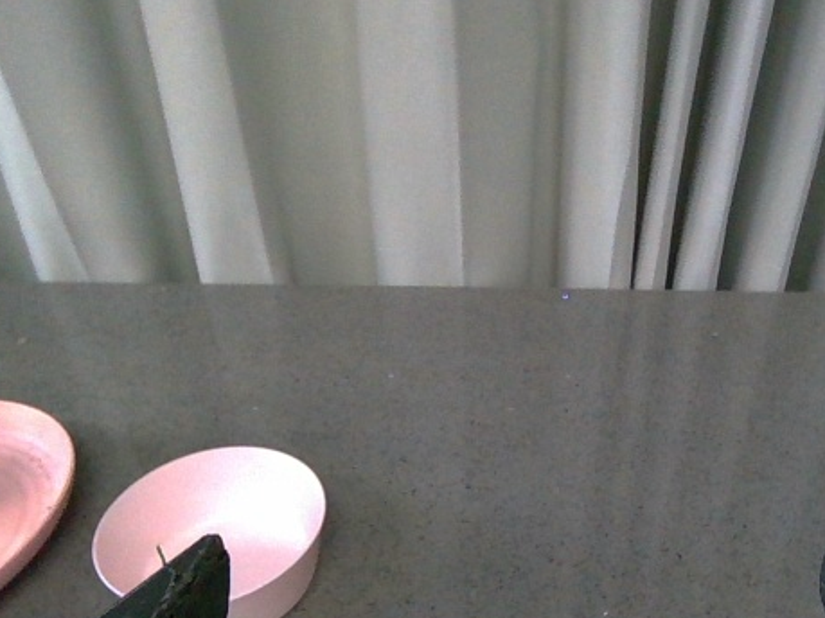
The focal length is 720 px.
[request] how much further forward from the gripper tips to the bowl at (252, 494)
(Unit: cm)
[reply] 27.1
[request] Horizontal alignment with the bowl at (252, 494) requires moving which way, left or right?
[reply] left
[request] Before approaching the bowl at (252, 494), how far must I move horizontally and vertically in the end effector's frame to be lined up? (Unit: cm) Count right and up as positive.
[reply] -13.9, -20.2
